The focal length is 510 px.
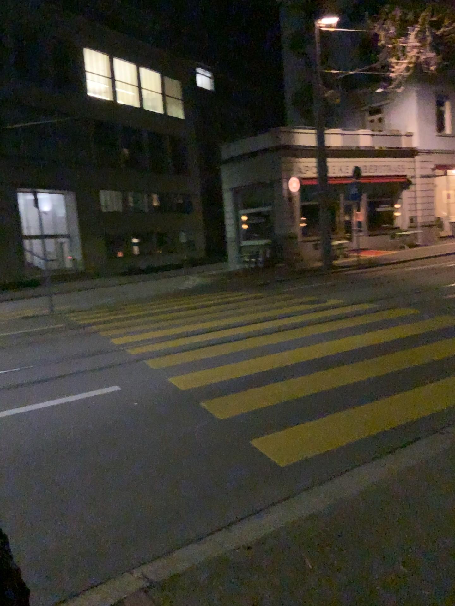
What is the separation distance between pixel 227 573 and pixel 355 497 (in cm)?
106

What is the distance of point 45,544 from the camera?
2996 mm

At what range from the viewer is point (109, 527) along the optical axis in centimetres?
312

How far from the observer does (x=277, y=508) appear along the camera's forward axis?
317cm

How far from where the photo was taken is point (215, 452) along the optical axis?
4.07 metres

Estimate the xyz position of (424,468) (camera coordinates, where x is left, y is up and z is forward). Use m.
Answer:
(-1.37, -1.19, 3.51)

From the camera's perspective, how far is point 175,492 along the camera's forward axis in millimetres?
3500

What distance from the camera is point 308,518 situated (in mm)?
2979

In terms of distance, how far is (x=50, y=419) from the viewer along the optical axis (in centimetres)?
490

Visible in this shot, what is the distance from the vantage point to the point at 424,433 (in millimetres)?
4141

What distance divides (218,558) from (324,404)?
2.44 meters

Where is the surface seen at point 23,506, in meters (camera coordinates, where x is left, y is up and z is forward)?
(1.36, -1.42, 3.41)

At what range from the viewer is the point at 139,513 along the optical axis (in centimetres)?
327

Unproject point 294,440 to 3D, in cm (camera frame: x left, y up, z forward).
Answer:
(-55, -118, 416)
